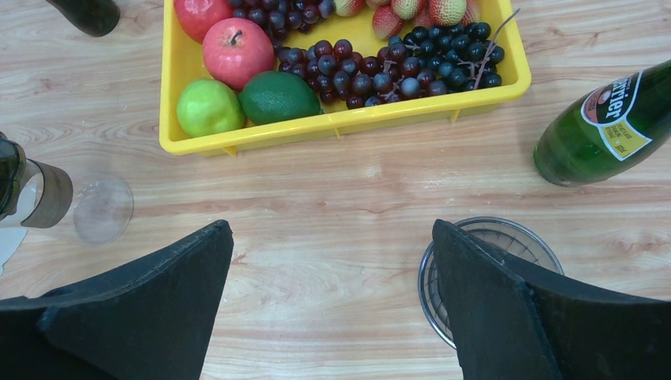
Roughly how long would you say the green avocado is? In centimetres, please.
7.5 centimeters
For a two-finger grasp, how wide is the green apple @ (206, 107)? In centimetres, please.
6.5 centimeters
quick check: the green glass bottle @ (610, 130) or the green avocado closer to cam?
the green glass bottle
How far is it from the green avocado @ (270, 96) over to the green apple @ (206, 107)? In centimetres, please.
6.8 centimeters
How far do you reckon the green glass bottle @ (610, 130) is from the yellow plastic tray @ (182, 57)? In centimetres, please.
42.3 centimeters
